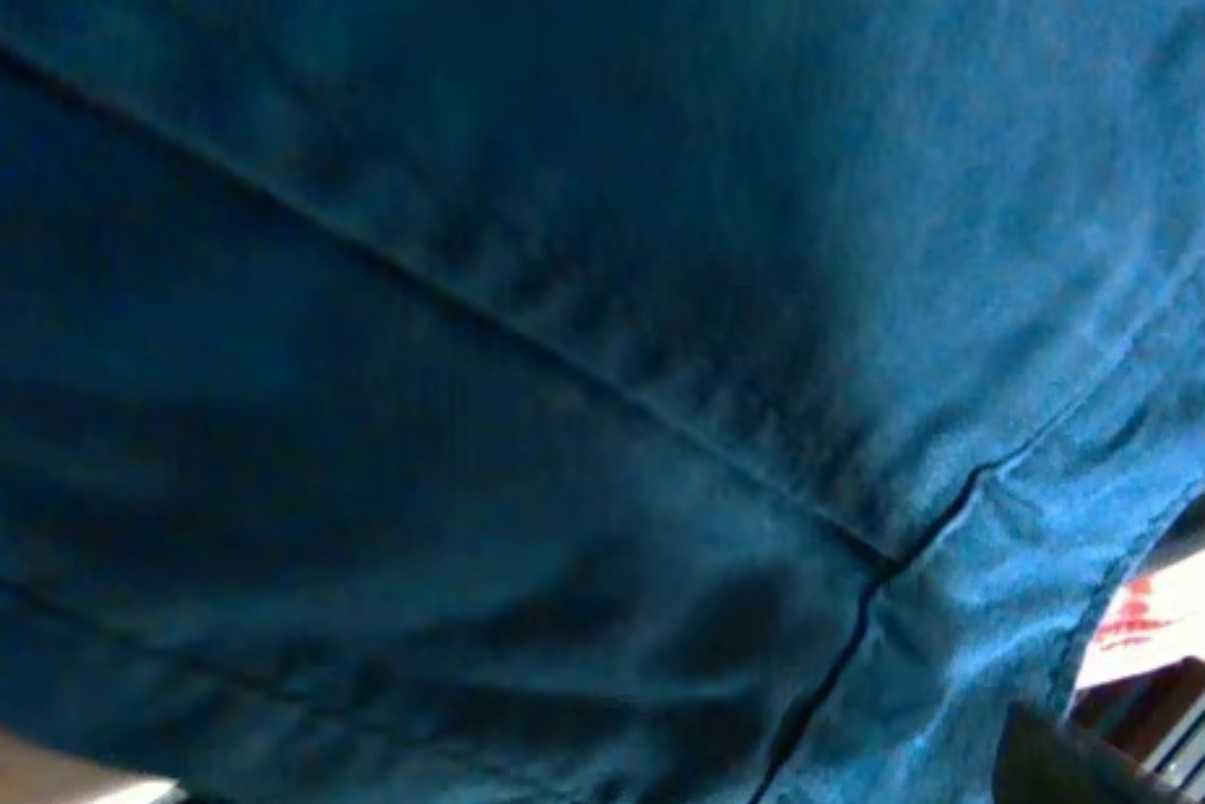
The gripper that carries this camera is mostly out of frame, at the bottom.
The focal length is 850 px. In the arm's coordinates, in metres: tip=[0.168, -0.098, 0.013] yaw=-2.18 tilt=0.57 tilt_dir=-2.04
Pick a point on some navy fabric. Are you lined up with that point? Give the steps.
Navy fabric: pixel (553, 399)
Where the gripper would land: (667, 774)
Error right in the picture ≈ -0.014 m
Error up in the picture ≈ 0.048 m
Picture right, in the arm's axes = (cos(yaw), sin(yaw)) = (cos(-2.18), sin(-2.18)) = (-0.572, -0.820)
Picture up, in the arm's axes = (-sin(yaw), cos(yaw)) = (0.820, -0.572)
Move = error right * picture right + error up * picture up = -0.014 * (-0.572, -0.820) + 0.048 * (0.820, -0.572) = (0.047, -0.016) m
Target = tip + move = (0.168, -0.098) + (0.047, -0.016) = (0.215, -0.114) m
Distance to move = sqrt(0.047^2 + (-0.016)^2) = 0.050 m
Lined up (within 0.02 m)? 0.050 >= 0.02, so no
